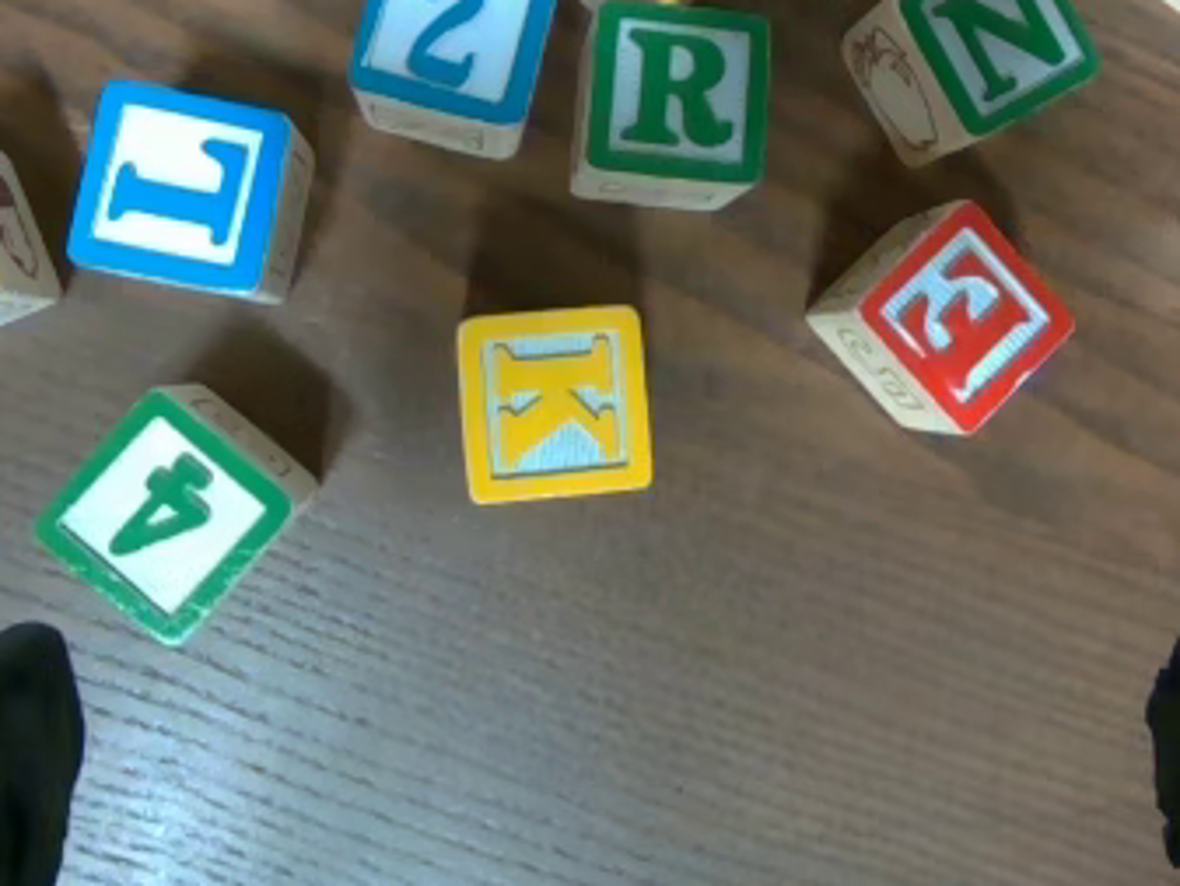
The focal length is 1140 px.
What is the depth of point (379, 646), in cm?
20.9
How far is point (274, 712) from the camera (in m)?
0.206
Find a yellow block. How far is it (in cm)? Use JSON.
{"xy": [554, 425], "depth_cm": 18.5}
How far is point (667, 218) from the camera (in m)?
0.220
